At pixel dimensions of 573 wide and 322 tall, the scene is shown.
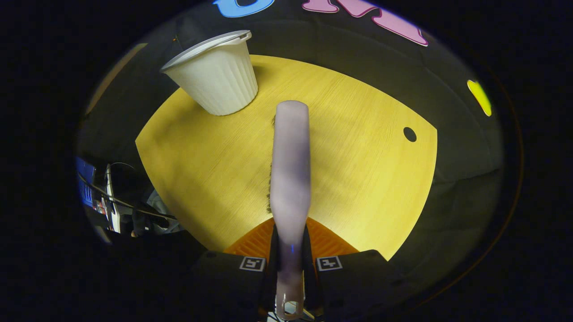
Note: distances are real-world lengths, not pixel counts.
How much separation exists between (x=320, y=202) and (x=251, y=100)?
0.772ft

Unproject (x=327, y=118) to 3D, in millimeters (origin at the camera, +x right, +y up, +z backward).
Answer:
(69, 90, -225)

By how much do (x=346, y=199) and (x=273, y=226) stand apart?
117 millimetres

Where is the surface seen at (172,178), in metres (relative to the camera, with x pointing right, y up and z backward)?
(-0.228, -0.031, -0.214)

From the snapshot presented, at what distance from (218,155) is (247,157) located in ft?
0.176

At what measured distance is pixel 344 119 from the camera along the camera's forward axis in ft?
0.733

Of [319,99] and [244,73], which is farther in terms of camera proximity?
[319,99]

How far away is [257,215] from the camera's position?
18.9cm

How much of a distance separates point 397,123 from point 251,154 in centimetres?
28.9

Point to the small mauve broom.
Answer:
[291, 170]

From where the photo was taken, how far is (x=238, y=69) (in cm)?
15.7

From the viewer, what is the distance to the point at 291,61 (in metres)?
0.286

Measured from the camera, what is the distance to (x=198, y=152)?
0.223m

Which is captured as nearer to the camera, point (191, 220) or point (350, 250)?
point (350, 250)

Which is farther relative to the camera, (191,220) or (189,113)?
(189,113)

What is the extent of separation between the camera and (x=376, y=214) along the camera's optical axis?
174 millimetres

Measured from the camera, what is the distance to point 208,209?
0.638 ft

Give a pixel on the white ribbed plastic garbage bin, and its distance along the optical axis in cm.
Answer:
[215,80], 15.1 cm

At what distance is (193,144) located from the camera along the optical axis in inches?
9.04
